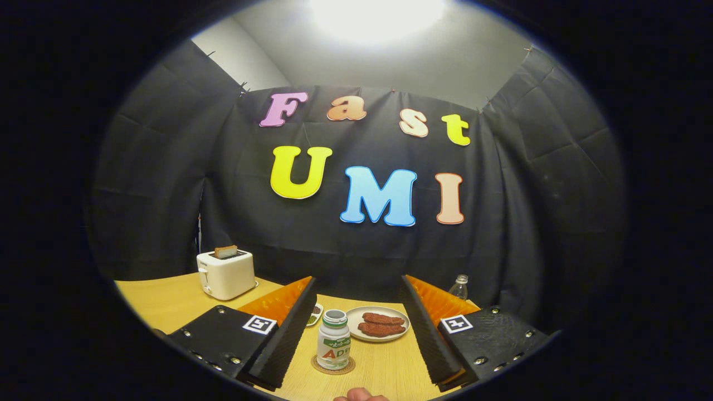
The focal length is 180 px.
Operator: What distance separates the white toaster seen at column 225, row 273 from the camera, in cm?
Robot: 41.3
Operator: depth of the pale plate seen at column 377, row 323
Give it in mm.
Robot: 421
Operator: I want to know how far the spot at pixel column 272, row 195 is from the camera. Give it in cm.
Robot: 79.1
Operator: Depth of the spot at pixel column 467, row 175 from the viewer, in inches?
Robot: 31.3
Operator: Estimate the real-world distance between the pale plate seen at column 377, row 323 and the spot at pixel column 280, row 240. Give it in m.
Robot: 0.575
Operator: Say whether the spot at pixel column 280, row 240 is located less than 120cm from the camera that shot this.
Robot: Yes
